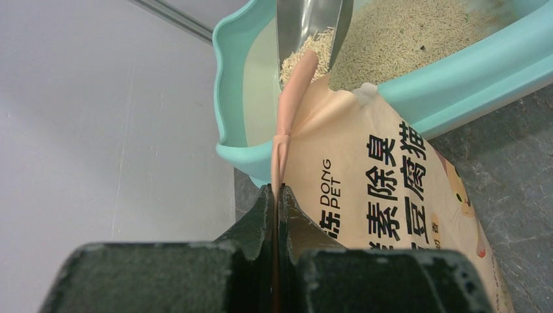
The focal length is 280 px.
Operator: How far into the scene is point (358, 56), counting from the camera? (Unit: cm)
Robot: 44.3 cm from the camera.
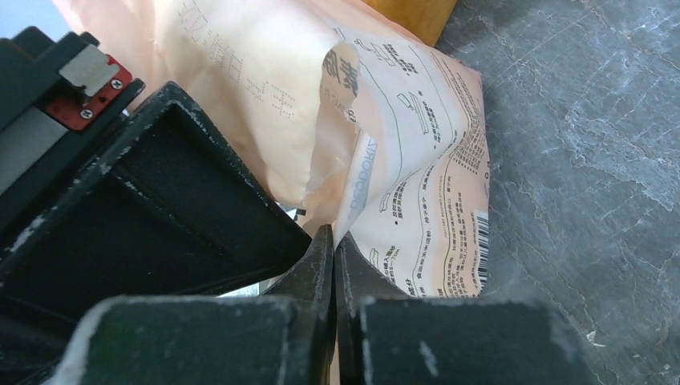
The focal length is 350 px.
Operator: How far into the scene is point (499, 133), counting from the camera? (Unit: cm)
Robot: 29.8 cm from the camera.
